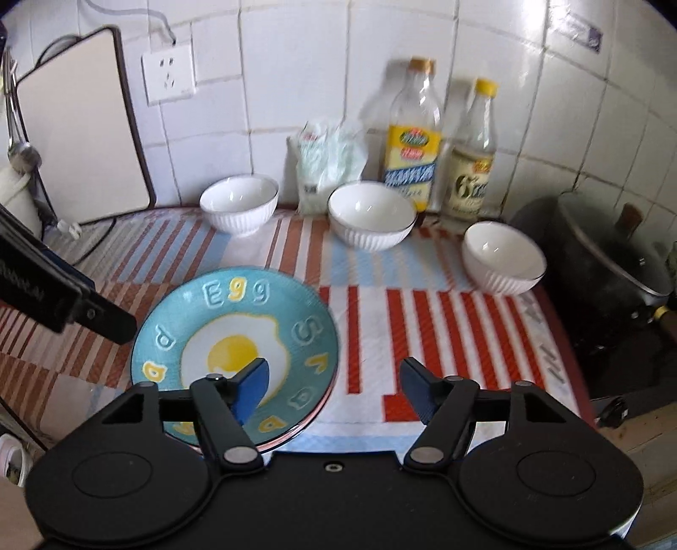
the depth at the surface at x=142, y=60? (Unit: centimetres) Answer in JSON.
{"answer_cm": 32.0}
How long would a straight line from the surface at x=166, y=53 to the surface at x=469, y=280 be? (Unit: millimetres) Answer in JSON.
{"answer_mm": 569}
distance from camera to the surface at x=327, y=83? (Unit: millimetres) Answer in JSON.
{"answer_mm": 379}
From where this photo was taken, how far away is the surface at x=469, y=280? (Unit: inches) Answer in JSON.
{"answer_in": 15.6}
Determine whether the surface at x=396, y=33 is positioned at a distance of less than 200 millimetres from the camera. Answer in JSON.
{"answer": false}
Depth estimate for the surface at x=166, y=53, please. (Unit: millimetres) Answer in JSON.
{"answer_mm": 318}
